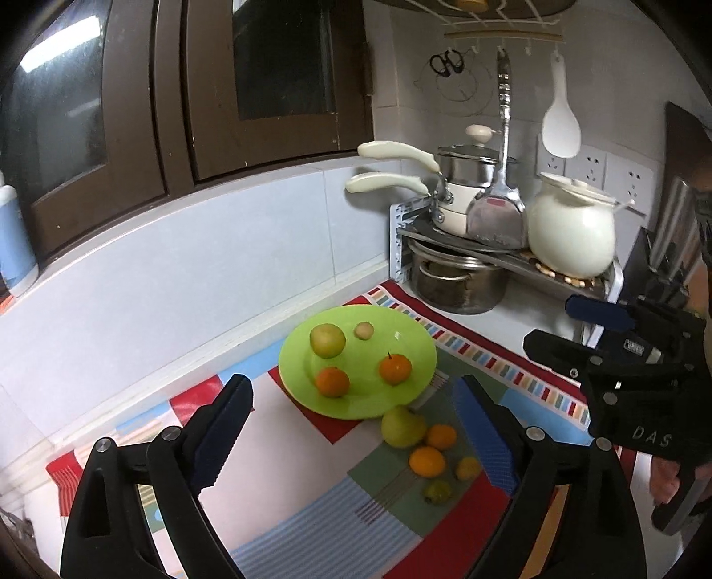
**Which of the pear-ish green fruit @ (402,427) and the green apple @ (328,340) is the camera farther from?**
I'd go with the green apple.

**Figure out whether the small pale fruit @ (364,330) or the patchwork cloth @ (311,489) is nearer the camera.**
Pretty sure it's the patchwork cloth.

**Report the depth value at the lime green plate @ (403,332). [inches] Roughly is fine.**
It's roughly 16 inches from the lens.

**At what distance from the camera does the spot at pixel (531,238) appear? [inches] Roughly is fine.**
13 inches, roughly.

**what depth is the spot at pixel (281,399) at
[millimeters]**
Roughly 338 millimeters from the viewpoint.

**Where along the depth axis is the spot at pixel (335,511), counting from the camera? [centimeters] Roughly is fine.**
Estimated at 21 centimeters.

